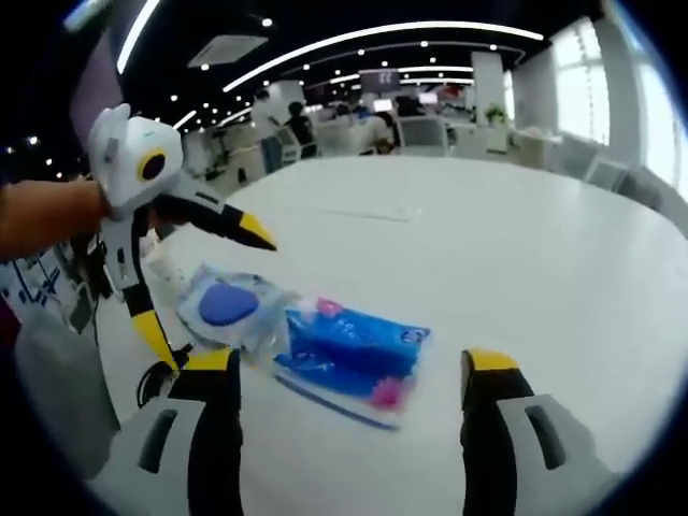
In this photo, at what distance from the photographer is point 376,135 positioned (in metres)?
2.290

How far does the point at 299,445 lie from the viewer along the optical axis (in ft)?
0.444

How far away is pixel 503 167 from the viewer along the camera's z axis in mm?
683

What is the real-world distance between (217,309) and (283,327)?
0.348 ft

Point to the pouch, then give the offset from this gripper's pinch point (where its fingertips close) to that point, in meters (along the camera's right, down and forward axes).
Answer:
[231,310], offset (-0.165, 0.018, 0.139)

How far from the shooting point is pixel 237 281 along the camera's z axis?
0.328 m

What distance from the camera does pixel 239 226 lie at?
20.0cm

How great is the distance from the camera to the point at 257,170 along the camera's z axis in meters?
4.196

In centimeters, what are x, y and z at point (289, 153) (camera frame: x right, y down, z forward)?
(-80.2, -138.3, 283.9)

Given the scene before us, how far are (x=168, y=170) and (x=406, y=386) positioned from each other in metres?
0.269

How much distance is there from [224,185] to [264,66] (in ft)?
9.202

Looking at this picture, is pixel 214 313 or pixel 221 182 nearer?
pixel 214 313

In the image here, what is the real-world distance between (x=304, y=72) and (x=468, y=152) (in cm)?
430.8

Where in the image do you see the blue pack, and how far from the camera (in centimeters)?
[349,349], 17.9 centimeters

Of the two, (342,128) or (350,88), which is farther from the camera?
(350,88)

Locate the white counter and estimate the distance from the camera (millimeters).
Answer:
[516, 237], 319 millimeters

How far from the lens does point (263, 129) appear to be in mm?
3072

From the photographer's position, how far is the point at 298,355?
0.657 feet

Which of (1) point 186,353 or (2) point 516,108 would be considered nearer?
(1) point 186,353

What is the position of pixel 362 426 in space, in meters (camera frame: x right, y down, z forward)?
(0.012, 0.140, 0.147)
